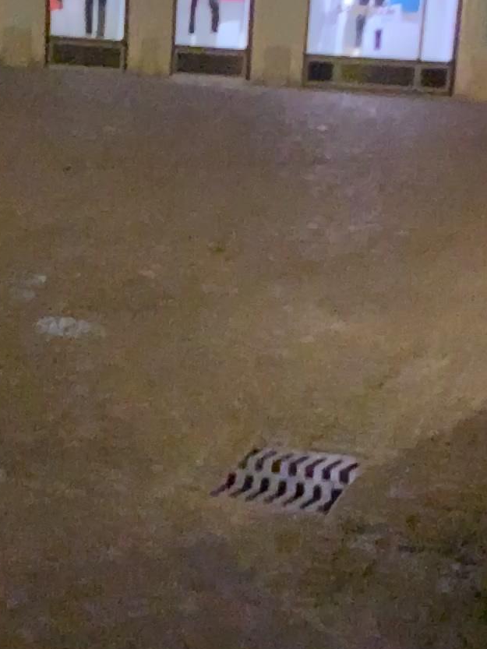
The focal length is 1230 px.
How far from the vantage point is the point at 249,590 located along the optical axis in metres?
2.93

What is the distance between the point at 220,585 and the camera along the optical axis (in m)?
2.94

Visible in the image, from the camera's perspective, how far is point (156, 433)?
3944 mm

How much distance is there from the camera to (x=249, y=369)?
4662mm

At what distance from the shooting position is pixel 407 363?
4.79m

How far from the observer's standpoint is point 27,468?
3.53 meters
